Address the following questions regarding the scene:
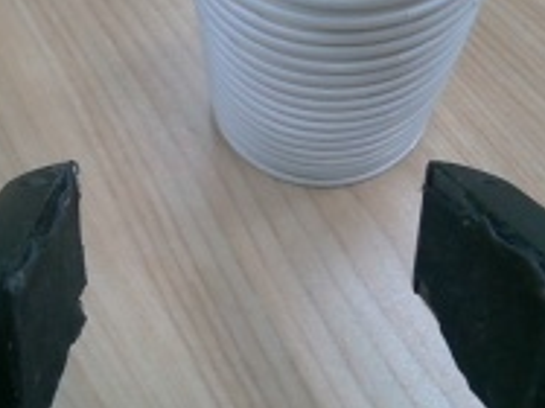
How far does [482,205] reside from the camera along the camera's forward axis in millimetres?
89

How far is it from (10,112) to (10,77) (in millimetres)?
15

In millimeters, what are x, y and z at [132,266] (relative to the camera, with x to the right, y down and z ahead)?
(-43, 19, 192)

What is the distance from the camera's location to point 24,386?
0.226 feet

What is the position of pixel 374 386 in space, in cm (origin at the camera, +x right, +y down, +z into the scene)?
(2.7, 5.0, 18.0)

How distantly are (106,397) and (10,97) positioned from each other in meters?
0.110

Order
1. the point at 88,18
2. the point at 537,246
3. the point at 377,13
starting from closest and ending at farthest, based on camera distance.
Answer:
the point at 537,246 → the point at 377,13 → the point at 88,18

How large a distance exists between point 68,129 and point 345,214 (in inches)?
3.80

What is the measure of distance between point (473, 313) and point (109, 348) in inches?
4.83

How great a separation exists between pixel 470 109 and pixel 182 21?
103mm

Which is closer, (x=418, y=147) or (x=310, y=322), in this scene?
(x=310, y=322)

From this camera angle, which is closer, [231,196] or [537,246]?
[537,246]

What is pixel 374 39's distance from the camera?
0.132 m

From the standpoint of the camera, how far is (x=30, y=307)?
0.070m

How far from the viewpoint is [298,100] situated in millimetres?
155

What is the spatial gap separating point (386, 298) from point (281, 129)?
2.31 inches

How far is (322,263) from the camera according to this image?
0.193 meters

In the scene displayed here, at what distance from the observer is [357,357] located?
0.600 feet

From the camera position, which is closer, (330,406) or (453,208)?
(453,208)

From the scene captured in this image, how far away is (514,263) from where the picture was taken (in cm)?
7.9

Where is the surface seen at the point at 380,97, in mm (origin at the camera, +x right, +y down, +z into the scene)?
(25, -26, 156)

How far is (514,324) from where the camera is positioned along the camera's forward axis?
0.080 m

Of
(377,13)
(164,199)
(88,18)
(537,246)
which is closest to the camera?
(537,246)
